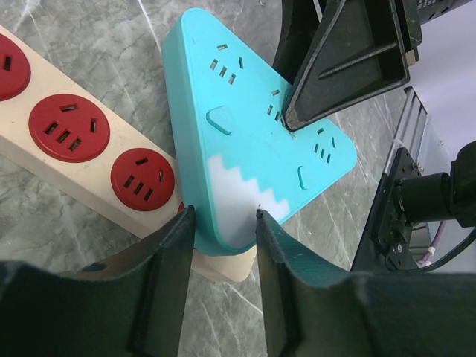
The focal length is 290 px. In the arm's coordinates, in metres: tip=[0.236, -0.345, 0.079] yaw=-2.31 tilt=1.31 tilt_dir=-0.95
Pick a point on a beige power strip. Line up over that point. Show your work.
Beige power strip: pixel (85, 180)
Spot straight below the gripper: (225, 214)
Offset right in the picture ≈ -0.062 m
Offset up in the picture ≈ 0.014 m
Picture right, in the arm's axes = (cos(yaw), sin(yaw)) = (cos(-2.31), sin(-2.31)) = (-0.674, -0.739)
Picture up, in the arm's axes = (-sin(yaw), cos(yaw)) = (0.739, -0.674)
Move = offset right × picture right + offset up × picture up = -0.062 × (-0.674, -0.739) + 0.014 × (0.739, -0.674) = (0.052, 0.036) m
New position = tip + move = (0.236, -0.345) + (0.052, 0.036) = (0.288, -0.309) m
Length of the move = √(0.052² + 0.036²) = 0.063 m
Lined up to begin with (within 0.02 m)? 0.063 ≥ 0.02, so no
